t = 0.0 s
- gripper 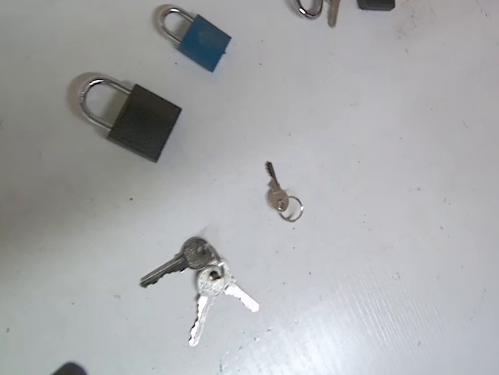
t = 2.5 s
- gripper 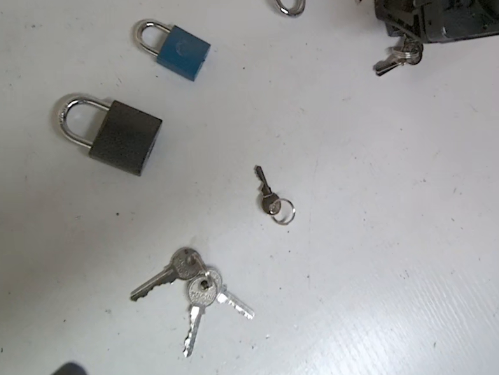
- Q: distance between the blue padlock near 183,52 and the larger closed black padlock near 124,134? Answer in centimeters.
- around 5.9 cm
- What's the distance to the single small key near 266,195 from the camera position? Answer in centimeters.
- around 26.5 cm
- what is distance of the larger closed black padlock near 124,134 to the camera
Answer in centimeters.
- around 24.3 cm
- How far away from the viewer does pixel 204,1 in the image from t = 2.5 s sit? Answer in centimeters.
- around 27.8 cm
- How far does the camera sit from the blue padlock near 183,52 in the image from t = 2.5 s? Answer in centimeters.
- around 25.8 cm
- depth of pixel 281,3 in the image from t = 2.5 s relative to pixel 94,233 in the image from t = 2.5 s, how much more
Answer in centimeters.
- around 3.9 cm
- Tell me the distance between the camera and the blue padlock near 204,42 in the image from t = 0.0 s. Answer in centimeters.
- around 25.6 cm
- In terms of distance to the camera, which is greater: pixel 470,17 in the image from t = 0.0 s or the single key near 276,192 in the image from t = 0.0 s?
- pixel 470,17 in the image from t = 0.0 s
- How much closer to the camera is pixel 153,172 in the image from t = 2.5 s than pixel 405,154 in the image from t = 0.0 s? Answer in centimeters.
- 5.3 cm
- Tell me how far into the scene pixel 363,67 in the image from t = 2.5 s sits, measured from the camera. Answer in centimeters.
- around 29.5 cm
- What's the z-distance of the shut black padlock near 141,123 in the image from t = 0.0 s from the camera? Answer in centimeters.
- around 23.8 cm
